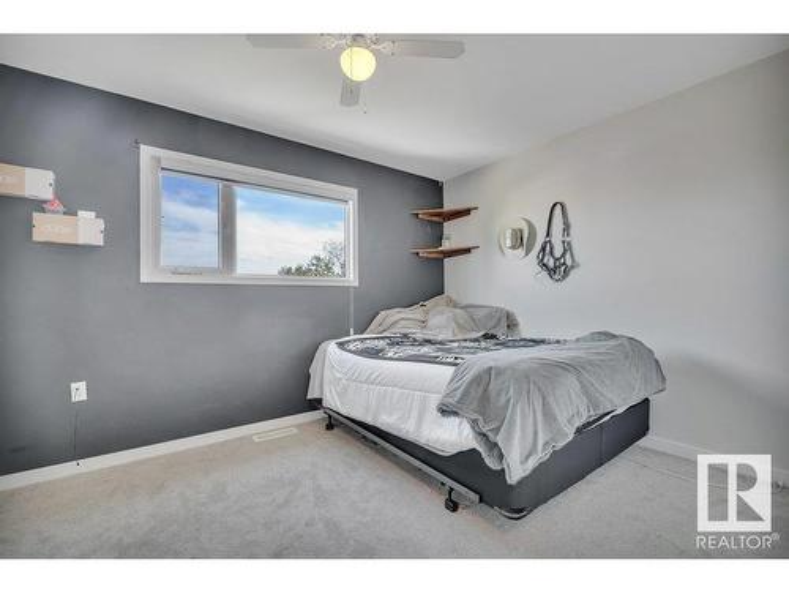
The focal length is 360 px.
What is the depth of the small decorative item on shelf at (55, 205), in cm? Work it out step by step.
Endpoints: (42, 206), (64, 207)
True span ~ 13.0 cm
Span in the image = sqrt((64 - 42)**2 + (207 - 206)**2) = 22 px
Depth = focal length * true span / span in the image = 360 * 13.0 / 22 = 212.7 cm
